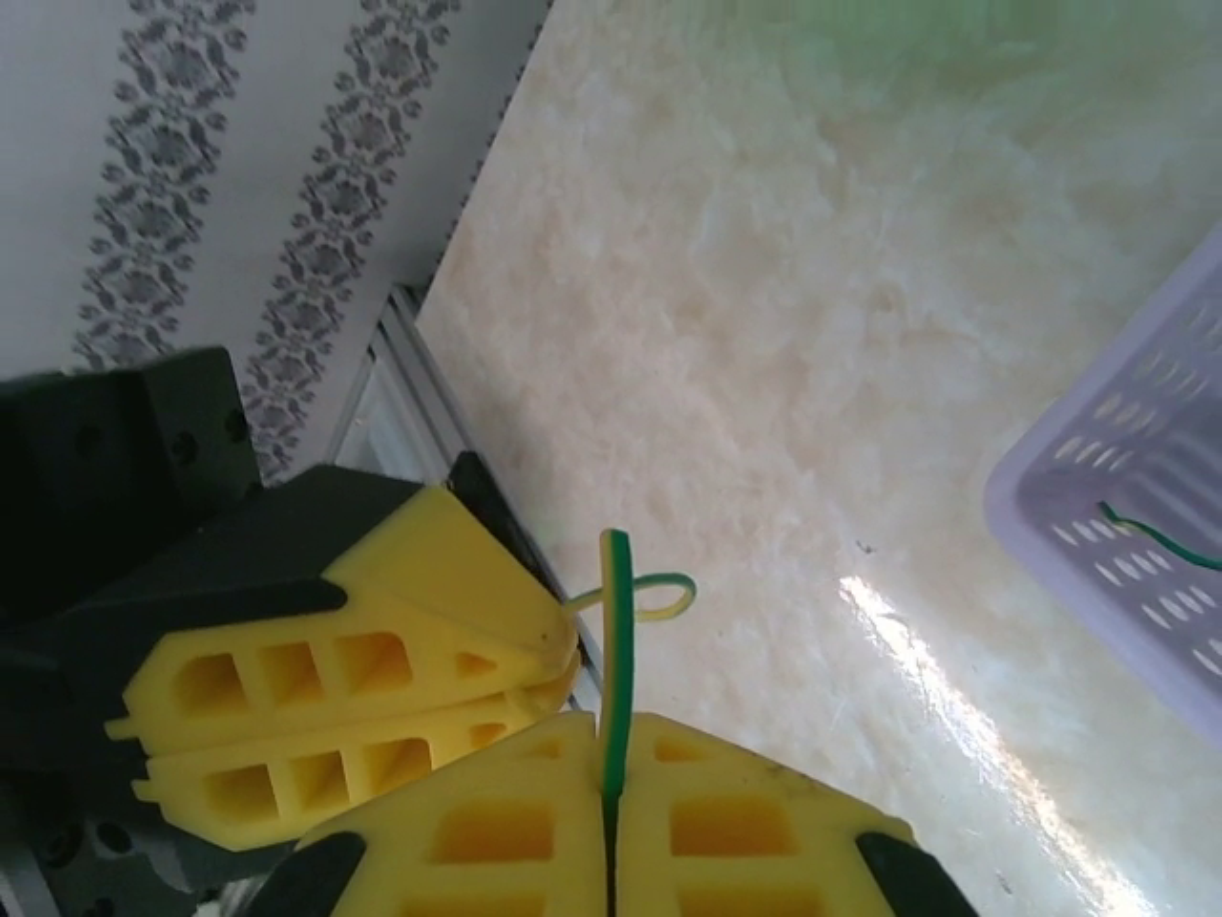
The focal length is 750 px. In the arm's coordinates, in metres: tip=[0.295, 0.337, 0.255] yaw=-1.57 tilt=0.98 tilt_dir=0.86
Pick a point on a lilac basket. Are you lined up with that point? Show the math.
Lilac basket: at (1131, 444)
Where the gripper would land if lowered straight down: (1146, 628)
Error right in the picture ≈ 0.007 m
Error up in the picture ≈ 0.059 m
Picture right, in the arm's axes = (cos(yaw), sin(yaw)) = (cos(-1.57), sin(-1.57)) = (0.001, -1.000)
Picture up, in the arm's axes = (-sin(yaw), cos(yaw)) = (1.000, 0.001)
Move = error right × picture right + error up × picture up = 0.007 × (0.001, -1.000) + 0.059 × (1.000, 0.001) = (0.059, -0.007) m
Goal = tip + move = (0.295, 0.337) + (0.059, -0.007) = (0.354, 0.330) m
Distance to move = √(0.059² + (-0.007)²) = 0.059 m
Lined up (within 0.02 m)? 0.059 ≥ 0.02, so no
